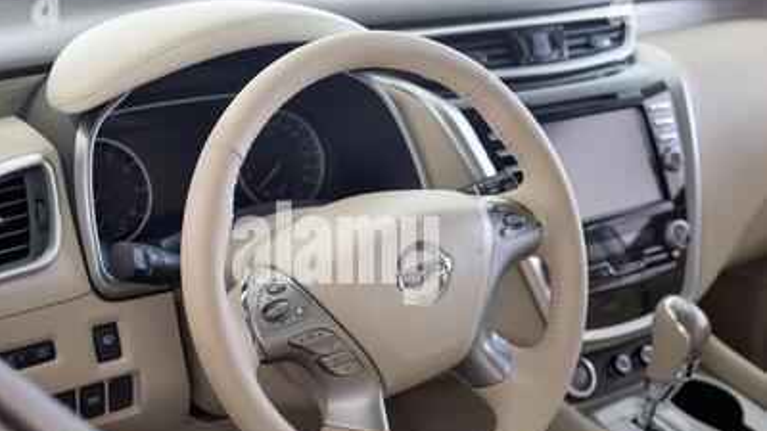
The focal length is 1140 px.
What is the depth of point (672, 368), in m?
1.649
